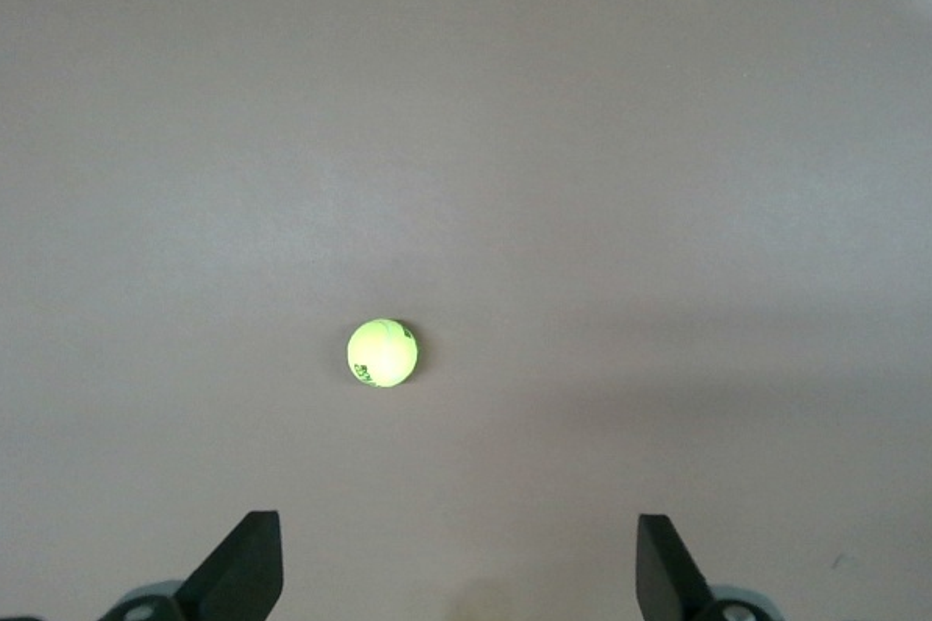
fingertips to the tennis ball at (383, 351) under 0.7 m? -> Yes
